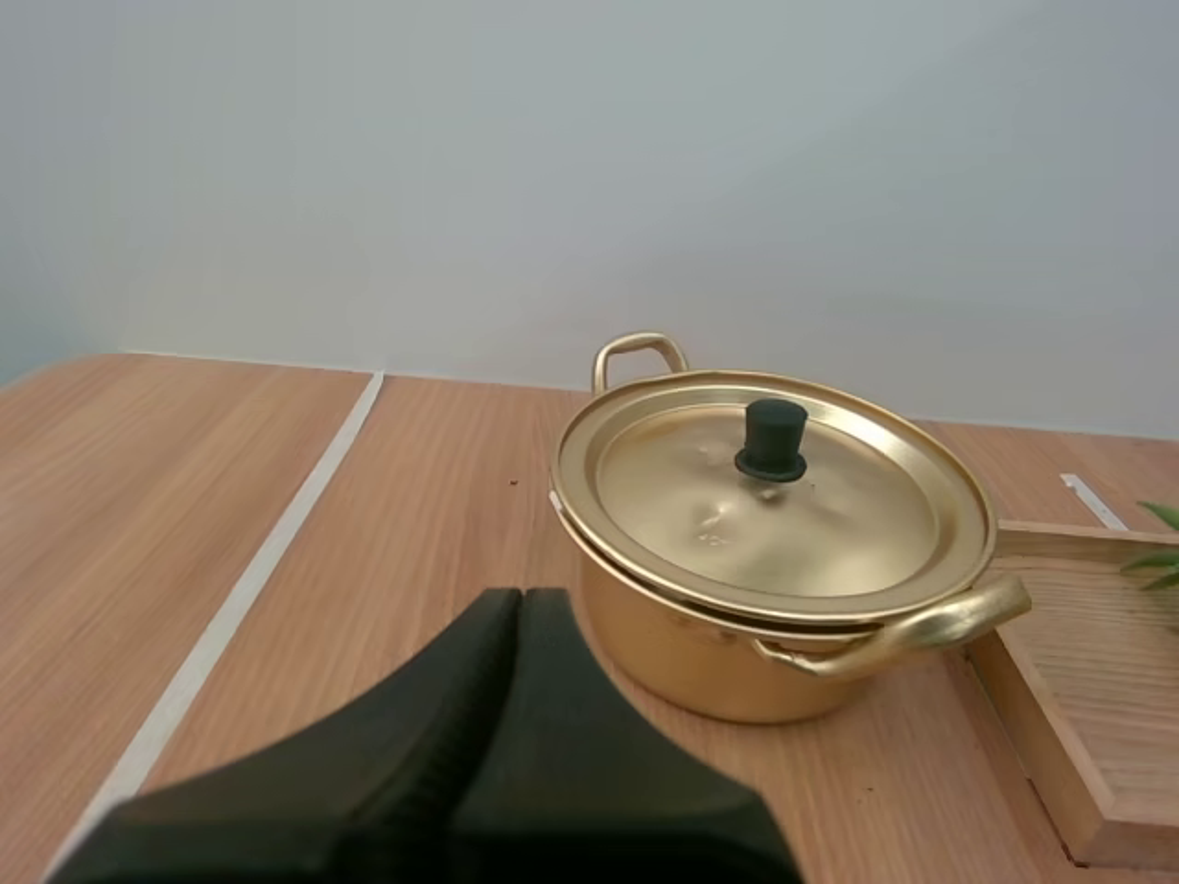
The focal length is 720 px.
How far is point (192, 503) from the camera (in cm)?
35.9
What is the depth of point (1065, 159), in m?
0.409
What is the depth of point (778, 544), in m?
0.249
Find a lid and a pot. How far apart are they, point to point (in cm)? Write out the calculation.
Lid: pixel (831, 536), depth ≈ 25.4 cm
Pot: pixel (739, 643), depth ≈ 23.4 cm
Offset across the image ≈ 4.9 cm
Depth offset = 25.4 - 23.4 = 2.0 cm
Distance = sqrt(offset across the image^2 + depth offset^2) = sqrt(4.9^2 + 2.0^2) = 5.3 cm
